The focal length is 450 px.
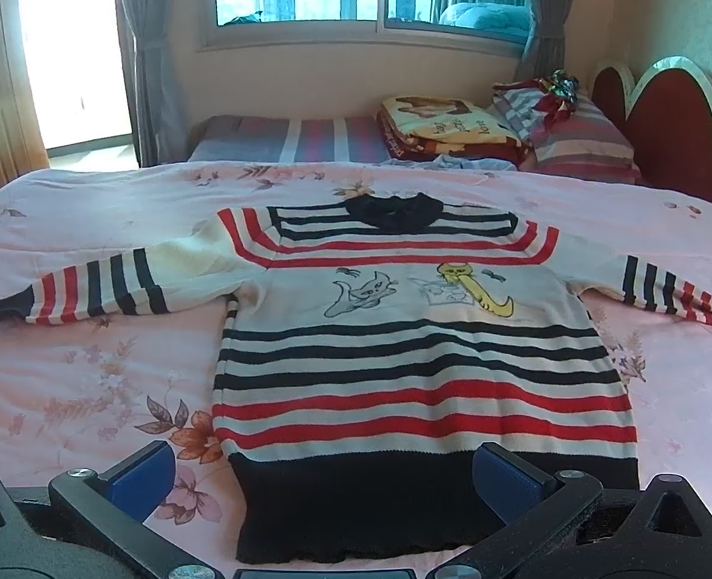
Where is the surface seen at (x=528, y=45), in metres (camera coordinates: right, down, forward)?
(0.878, -1.241, 1.933)

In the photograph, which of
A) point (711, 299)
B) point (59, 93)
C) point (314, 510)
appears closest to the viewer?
point (314, 510)

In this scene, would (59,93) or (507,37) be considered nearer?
(507,37)

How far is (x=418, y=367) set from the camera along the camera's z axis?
0.442 meters

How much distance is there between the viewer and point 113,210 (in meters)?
0.708

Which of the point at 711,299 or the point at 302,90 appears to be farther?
the point at 302,90

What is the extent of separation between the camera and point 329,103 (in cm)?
210.8

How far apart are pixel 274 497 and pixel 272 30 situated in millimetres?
2152

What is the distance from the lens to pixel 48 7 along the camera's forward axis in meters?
2.169

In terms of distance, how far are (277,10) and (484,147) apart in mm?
1304

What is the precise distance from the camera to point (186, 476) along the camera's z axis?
34.1 centimetres

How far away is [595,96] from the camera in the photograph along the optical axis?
1.993 metres

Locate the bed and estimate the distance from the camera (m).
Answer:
(21, 377), 0.402 m

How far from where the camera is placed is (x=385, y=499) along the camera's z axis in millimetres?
334

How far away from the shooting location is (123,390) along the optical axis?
0.404 m

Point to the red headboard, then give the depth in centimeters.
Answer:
[690,140], 135.3 centimeters

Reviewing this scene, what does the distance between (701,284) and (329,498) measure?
0.708 metres

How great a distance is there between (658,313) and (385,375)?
1.418 ft

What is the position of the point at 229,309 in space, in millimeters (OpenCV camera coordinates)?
(-147, 22, 514)
